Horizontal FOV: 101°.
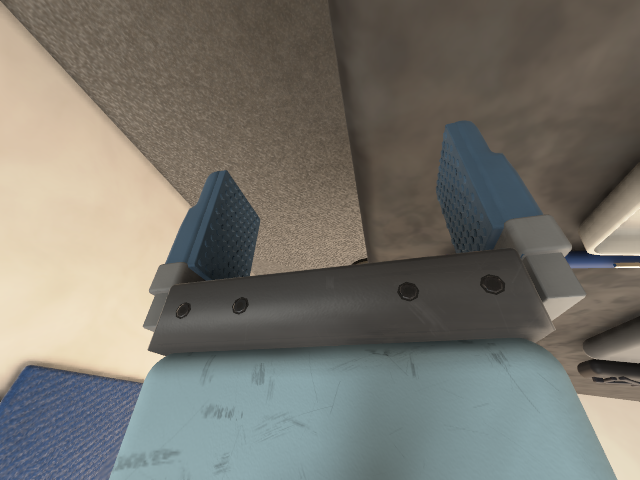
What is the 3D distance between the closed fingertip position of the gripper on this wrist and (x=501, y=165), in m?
0.067

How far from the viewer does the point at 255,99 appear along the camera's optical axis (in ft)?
3.250

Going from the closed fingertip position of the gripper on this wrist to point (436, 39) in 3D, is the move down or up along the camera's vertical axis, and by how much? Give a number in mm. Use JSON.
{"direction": "up", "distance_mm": 67}

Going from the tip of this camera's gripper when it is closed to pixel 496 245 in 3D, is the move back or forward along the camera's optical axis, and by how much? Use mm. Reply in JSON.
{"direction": "back", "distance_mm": 49}

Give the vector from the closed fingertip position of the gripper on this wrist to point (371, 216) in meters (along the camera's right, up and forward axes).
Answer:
(0.041, -0.007, 0.117)

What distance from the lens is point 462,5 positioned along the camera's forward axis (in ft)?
0.377

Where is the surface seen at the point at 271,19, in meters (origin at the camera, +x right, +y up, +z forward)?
(-0.143, 0.650, 0.776)

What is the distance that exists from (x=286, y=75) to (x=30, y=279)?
1.128m

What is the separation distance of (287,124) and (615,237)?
3.397ft

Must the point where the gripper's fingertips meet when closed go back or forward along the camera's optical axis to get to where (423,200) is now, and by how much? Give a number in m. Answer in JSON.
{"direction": "forward", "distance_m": 0.088}

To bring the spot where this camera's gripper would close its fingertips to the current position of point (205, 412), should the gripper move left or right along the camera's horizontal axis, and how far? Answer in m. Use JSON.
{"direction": "left", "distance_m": 0.032}

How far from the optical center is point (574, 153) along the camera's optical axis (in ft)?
0.536

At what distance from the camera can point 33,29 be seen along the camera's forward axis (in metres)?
0.899

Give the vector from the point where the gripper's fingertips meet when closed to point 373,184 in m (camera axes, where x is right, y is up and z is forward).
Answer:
(0.035, 0.015, 0.082)

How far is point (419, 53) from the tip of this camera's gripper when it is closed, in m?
0.077

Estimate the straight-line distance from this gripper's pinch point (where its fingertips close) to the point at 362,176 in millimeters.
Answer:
86

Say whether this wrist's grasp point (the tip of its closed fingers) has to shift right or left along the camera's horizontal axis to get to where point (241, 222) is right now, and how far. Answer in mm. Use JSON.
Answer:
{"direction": "left", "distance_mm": 46}

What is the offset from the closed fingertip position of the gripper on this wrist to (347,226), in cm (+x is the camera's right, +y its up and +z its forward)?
(15.7, 5.2, 144.2)

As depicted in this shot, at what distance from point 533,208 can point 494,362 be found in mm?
47

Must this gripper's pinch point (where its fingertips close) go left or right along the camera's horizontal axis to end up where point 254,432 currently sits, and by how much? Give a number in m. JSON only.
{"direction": "left", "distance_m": 0.020}
